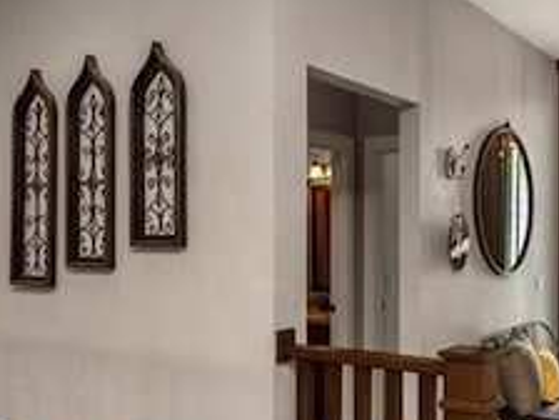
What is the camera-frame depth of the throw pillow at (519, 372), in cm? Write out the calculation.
Edges: (514, 338), (524, 415)
True size across the line of sight ~ 39.4 cm
Apparent size = sqrt((524 - 514)**2 + (415 - 338)**2) = 78 px
Focal length ~ 700 px
Distance from the camera = focal length * true size / apparent size = 700 * 39.4 / 78 = 353.6 cm
